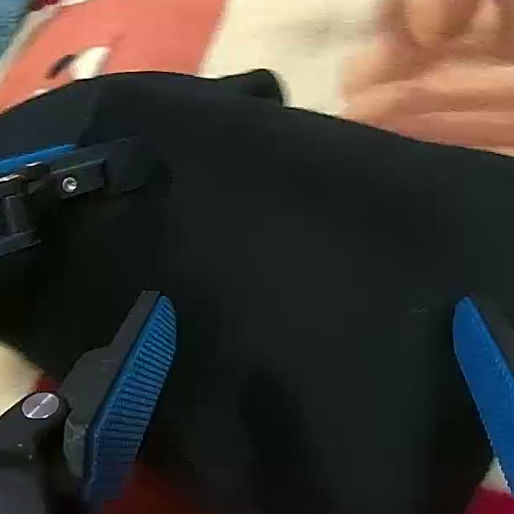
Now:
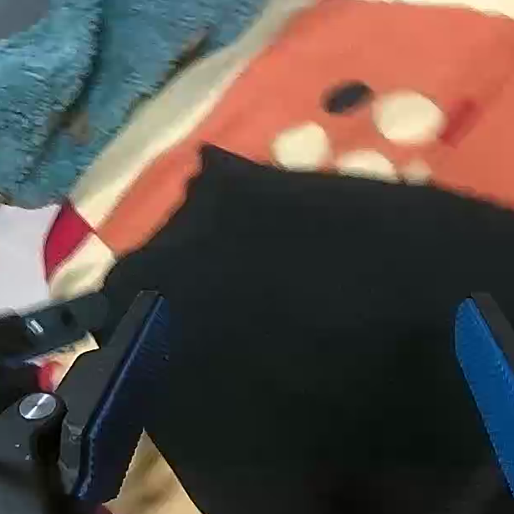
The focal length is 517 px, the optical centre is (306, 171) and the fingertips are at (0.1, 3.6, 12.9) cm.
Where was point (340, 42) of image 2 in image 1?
[61, 33]
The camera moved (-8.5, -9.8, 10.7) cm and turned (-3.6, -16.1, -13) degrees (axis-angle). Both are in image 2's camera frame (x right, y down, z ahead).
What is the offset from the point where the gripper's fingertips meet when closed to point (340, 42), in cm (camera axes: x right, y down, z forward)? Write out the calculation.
Match in image 1: (61, 33)
Lens distortion: too large to triangulate
Depth by eye ~ 34.6 cm
Right of the camera ~ 2.3 cm
Down from the camera ~ -8.9 cm
Offset = (right, down, depth) - fingertips = (2.3, -8.9, 34.6) - (0.1, 3.6, 12.9) = (2.2, -12.5, 21.7) cm
Would the fingertips close on that exact spot? no
